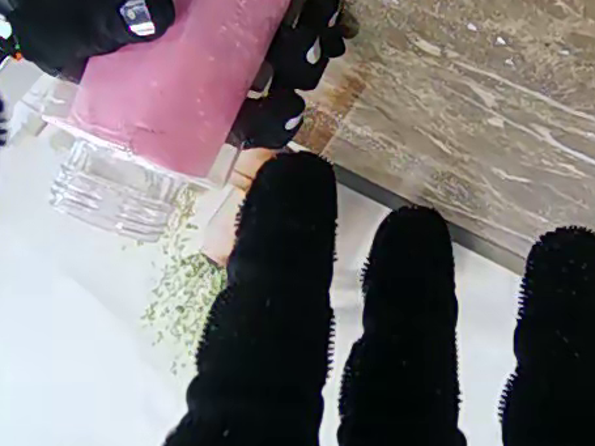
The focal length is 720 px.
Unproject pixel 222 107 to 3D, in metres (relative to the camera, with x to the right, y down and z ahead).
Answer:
(-0.030, -0.048, 0.299)

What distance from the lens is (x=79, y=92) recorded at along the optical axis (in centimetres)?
28.8

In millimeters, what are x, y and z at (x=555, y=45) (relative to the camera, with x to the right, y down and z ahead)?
(89, -61, 237)

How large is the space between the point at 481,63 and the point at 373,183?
362 millimetres

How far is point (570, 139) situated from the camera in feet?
0.992

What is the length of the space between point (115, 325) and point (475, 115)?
0.657 metres

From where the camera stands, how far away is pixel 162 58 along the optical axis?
27.9 centimetres

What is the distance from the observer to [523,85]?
0.926 feet

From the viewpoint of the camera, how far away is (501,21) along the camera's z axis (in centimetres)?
24.6

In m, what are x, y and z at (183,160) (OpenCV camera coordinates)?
(-0.045, -0.026, 0.296)

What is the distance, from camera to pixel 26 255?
1019mm

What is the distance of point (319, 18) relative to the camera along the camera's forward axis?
0.309 meters

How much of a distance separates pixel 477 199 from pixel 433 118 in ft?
0.395

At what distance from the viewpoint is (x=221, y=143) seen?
309mm

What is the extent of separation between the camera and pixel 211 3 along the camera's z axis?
27.9 centimetres

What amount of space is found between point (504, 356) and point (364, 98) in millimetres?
339
